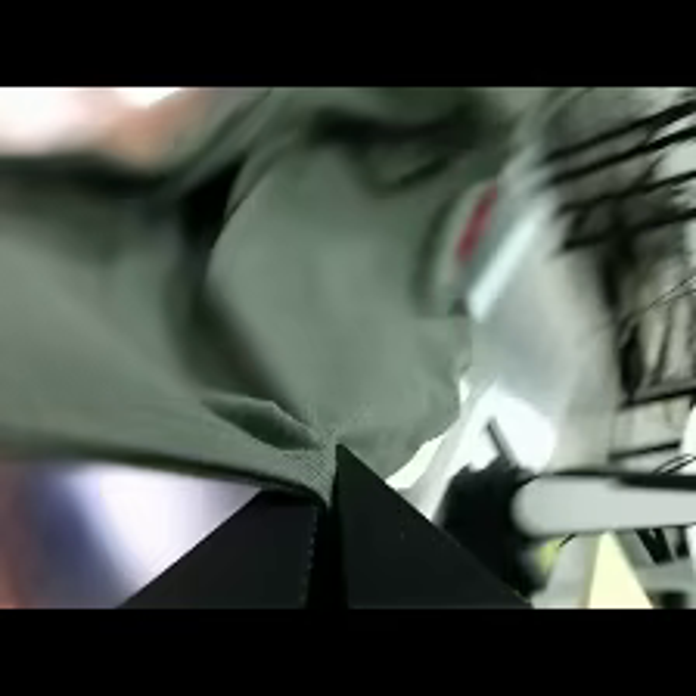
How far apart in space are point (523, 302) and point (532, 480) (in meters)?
0.445

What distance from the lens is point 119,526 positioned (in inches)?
21.91

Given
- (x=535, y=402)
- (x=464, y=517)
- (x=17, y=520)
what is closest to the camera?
(x=17, y=520)

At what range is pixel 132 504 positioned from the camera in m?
0.577

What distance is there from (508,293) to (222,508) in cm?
65.9

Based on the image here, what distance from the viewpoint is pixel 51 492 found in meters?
0.521

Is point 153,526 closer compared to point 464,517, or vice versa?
point 153,526

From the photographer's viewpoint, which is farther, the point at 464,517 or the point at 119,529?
the point at 464,517

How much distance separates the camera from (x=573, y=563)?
103.2cm

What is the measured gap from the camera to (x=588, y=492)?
74.8 cm

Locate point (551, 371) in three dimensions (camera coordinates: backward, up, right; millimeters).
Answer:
(-1196, -19, 363)

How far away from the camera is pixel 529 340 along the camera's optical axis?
1.152 meters

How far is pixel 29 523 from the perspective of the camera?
1.654ft

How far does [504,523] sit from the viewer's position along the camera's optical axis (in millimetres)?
788

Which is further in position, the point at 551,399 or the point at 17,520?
the point at 551,399

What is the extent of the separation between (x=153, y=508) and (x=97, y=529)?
54 mm

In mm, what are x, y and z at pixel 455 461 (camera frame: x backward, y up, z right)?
(-873, -119, 152)

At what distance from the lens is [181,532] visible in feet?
1.963

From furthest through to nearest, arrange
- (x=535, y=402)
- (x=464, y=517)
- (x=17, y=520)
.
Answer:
(x=535, y=402)
(x=464, y=517)
(x=17, y=520)

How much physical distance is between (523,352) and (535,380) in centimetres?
5.1

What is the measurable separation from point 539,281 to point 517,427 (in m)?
0.302

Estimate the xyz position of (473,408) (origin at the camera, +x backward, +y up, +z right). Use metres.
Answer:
(-0.947, -0.062, 0.189)

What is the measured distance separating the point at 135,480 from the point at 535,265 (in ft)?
2.861
